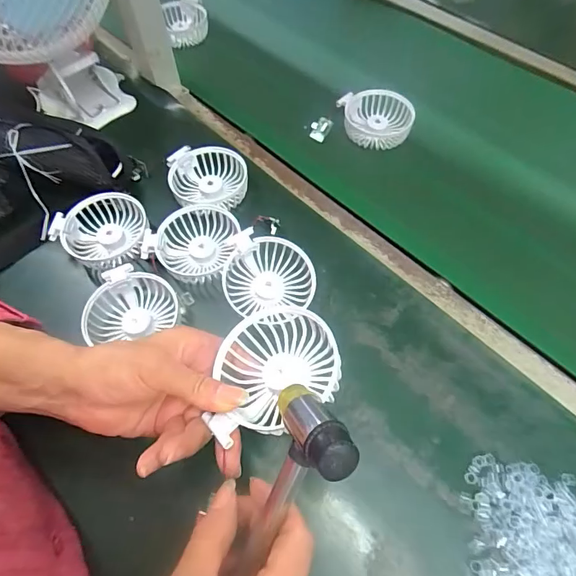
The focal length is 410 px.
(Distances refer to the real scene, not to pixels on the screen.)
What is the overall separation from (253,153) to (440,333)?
0.317 meters

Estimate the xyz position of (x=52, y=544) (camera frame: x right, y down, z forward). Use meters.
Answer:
(-0.158, 0.172, 0.272)

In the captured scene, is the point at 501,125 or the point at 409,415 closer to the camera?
the point at 409,415

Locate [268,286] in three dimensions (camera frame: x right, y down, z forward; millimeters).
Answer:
(-19, -2, 405)

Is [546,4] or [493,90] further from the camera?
[546,4]

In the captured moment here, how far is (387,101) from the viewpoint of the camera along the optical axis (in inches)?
21.16

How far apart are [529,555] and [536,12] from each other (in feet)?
2.840

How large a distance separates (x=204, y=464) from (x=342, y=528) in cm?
12.6

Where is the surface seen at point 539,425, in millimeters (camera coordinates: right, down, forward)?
(218, 120, 351)

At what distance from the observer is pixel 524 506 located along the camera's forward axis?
314mm

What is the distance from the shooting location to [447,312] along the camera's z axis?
40.9cm

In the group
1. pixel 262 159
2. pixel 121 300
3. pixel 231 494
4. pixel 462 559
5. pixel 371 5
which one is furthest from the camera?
pixel 371 5

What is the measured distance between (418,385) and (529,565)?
0.485ft

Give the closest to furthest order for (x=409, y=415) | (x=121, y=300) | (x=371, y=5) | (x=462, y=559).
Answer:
(x=462, y=559), (x=409, y=415), (x=121, y=300), (x=371, y=5)

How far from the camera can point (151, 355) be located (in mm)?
261

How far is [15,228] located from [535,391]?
56.3 centimetres

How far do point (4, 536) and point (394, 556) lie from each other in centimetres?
26.6

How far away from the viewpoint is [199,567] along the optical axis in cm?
20.3

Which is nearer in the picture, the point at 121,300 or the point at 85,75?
the point at 121,300

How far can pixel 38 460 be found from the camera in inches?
13.42

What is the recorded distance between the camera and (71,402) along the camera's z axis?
27.1cm

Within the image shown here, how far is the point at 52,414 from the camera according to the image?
11.23 inches

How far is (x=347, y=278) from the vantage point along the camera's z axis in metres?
0.427
